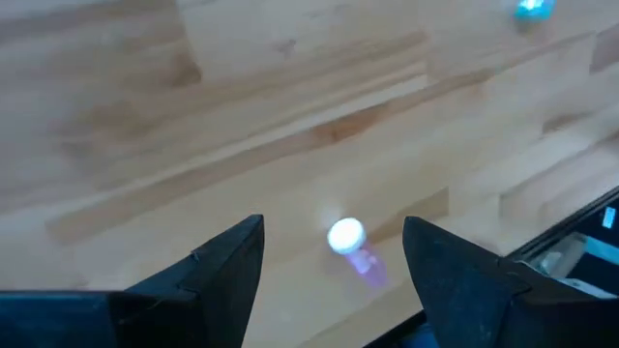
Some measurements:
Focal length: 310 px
How much farther forward along the gripper's axis is the pink bottle at (350, 246) than the fingertips in millimetres? Digits only.
Answer: 115
What is the lateral distance, with direction, from the gripper tips to the pink bottle at (350, 246) in millimetres?
Answer: right 20
In the picture from the camera on the wrist, what's the up/down difference between the pink bottle at (350, 246) and the gripper's direction line in millimetres?
Answer: down 79
